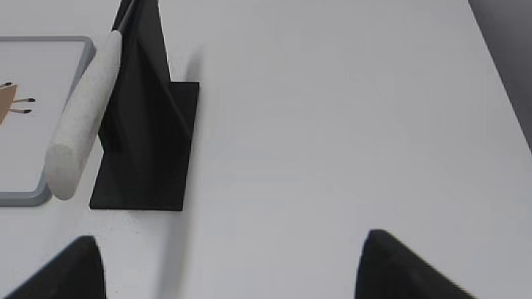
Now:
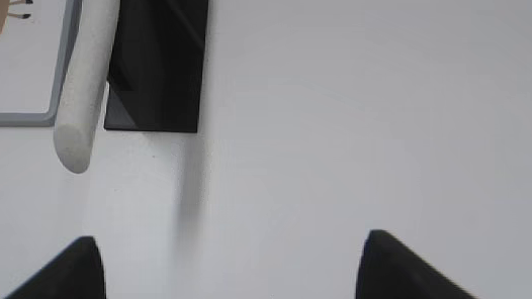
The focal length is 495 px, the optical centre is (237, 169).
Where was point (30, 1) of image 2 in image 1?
[33, 100]
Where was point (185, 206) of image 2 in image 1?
[166, 280]
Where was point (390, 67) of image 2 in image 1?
[366, 156]
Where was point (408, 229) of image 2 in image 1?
out of view
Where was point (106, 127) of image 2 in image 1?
[92, 207]
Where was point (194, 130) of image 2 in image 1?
[179, 209]
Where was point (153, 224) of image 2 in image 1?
[131, 298]
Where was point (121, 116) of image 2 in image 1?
[109, 192]
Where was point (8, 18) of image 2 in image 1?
[9, 113]
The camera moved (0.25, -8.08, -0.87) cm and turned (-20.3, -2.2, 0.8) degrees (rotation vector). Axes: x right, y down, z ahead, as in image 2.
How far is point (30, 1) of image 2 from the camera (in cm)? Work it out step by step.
Match in image 1: (33, 100)
Lens distortion: small
With the camera's turn undone = (33, 100) rotated by (20.3, 2.2, -0.8) degrees = (30, -91)
Shift in y = -91 - 1 = -92 px
Pixels from centre = -91 - 169 = -260 px
Depth = (focal length * move down - pixels from centre * move ahead) / shift = (495 * (-8.08) - (-260) * (-0.87)) / (-92) = (-3999.6 - 226.2) / (-92) = -4225.8 / (-92) = 45.9 cm
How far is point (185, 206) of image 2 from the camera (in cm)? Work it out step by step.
Match in image 1: (166, 280)
Lens distortion: small
With the camera's turn undone = (166, 280) rotated by (20.3, 2.2, -0.8) degrees = (187, 103)
Shift in y = 103 - 206 = -103 px
Pixels from centre = 103 - 169 = -66 px
Depth = (focal length * move down - pixels from centre * move ahead) / shift = (495 * (-8.08) - (-66) * (-0.87)) / (-103) = (-3999.6 - 57.42) / (-103) = -4057.02 / (-103) = 39.4 cm
